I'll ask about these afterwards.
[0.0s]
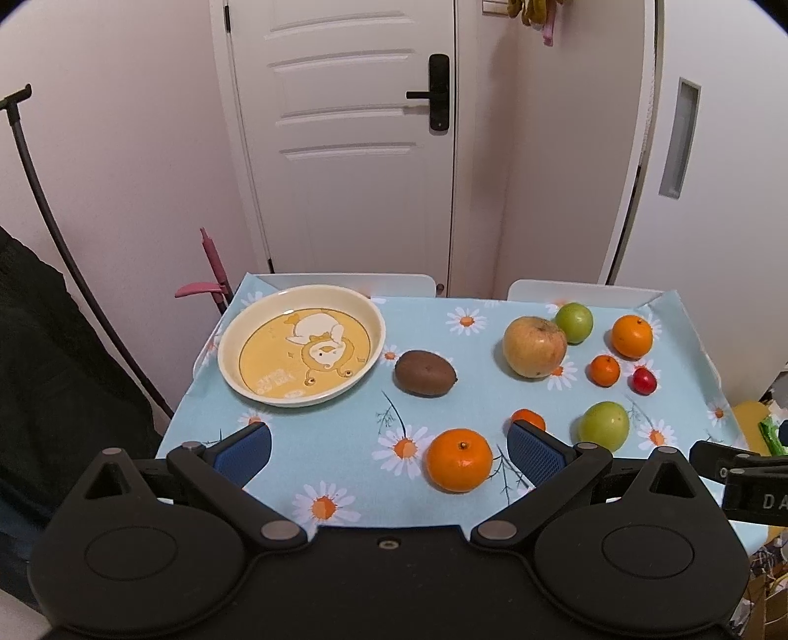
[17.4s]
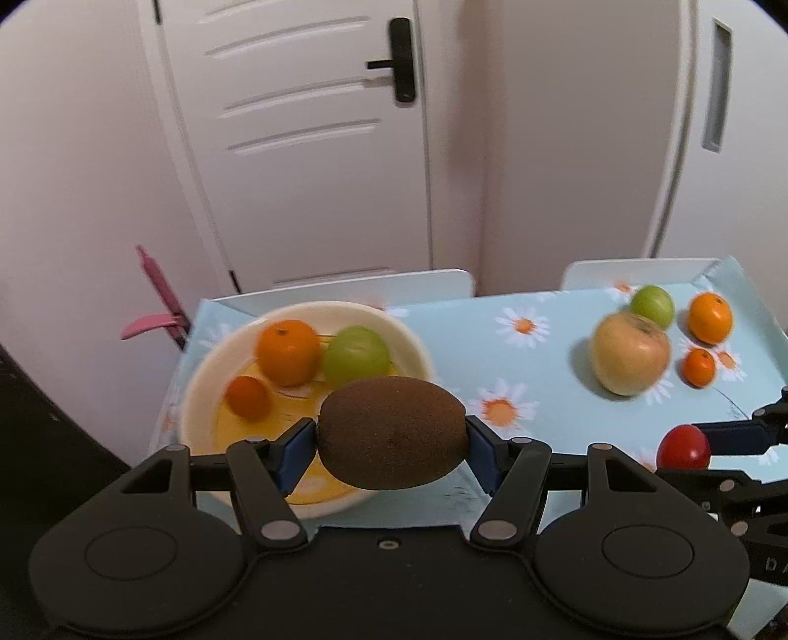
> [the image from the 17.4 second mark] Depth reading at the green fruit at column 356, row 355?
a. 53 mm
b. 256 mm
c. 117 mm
b
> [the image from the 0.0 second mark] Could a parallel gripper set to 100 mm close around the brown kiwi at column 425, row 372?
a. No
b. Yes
b
